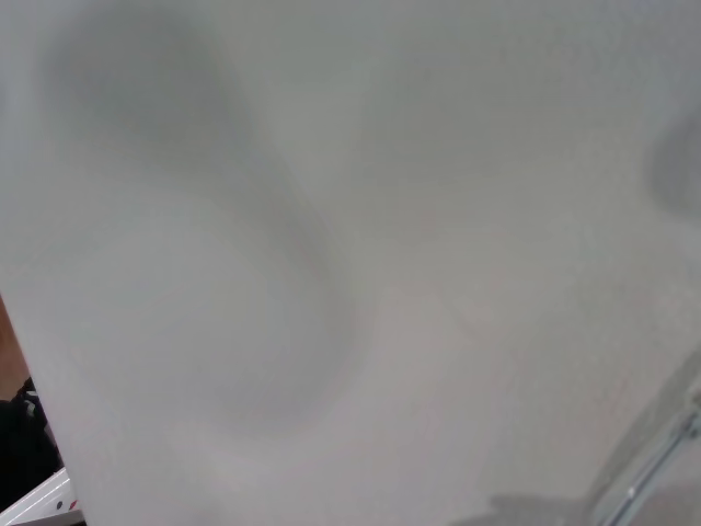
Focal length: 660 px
the depth at the point at <582, 36>, in cm?
20.7 cm

checking depth order, the point at <594, 122> or the point at <14, 24> nearer the camera?
the point at <594, 122>

Report the point-to-point distance between the point at <582, 36> and the point at <554, 148>. Answer in cm.
3.6 cm

Give me the depth of the point at <414, 455>. Answer in cm.
20.4 cm

i need the depth for the point at <574, 224>
Answer in cm.
19.7 cm

what depth is the point at <554, 148> at
Answer in cm.
20.3 cm

